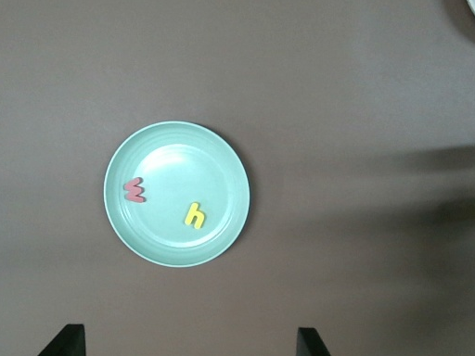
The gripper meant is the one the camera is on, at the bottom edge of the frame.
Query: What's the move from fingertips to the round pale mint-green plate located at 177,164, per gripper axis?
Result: Left 41 mm, up 95 mm, forward 344 mm
